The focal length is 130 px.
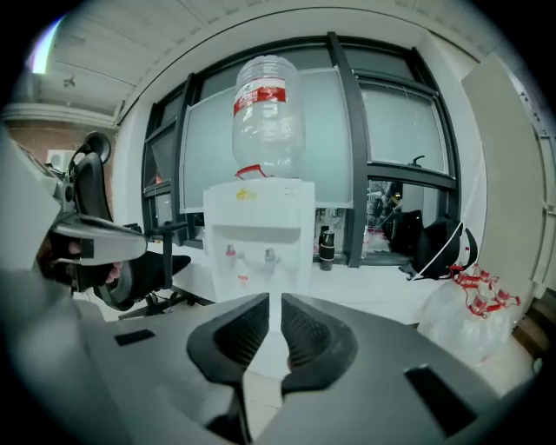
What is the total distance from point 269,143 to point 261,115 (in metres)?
0.085

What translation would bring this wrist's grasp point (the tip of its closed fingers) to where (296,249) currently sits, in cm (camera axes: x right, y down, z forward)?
(5.2, 0.2, 20.1)

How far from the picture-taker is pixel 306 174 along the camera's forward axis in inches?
34.14

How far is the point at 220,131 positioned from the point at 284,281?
4.231 feet

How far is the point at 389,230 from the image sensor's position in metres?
1.029

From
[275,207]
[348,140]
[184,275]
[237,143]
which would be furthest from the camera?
[184,275]

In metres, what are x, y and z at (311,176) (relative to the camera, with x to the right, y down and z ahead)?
(0.233, -0.352, 0.861)

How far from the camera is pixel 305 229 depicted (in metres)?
0.267

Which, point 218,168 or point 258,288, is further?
point 218,168

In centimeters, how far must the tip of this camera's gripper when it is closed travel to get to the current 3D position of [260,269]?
25.6

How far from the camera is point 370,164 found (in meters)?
0.692

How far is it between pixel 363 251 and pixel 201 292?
121.8cm

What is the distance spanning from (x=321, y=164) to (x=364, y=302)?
887 mm

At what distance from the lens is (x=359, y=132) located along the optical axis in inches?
25.87

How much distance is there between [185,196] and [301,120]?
4.447 feet

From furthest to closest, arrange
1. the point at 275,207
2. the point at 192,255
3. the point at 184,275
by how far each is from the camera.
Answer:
the point at 192,255, the point at 184,275, the point at 275,207

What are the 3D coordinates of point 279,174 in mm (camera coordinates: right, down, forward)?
(4, -153, 365)

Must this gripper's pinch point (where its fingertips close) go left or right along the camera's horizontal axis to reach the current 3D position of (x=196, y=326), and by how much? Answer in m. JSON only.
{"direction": "left", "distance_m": 0.032}

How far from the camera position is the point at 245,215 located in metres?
0.293

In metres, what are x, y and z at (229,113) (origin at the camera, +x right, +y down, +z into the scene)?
(-0.425, -1.004, 0.910)

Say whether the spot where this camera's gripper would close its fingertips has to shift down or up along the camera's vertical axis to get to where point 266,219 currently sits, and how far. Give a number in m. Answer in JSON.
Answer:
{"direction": "up", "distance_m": 0.069}

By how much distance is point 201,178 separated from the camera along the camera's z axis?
3.597 feet

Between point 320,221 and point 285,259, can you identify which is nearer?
point 285,259

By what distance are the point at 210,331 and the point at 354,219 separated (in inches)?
34.28

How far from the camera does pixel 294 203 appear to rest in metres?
0.261

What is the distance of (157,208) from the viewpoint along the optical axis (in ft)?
4.914

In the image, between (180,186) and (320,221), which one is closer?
(320,221)
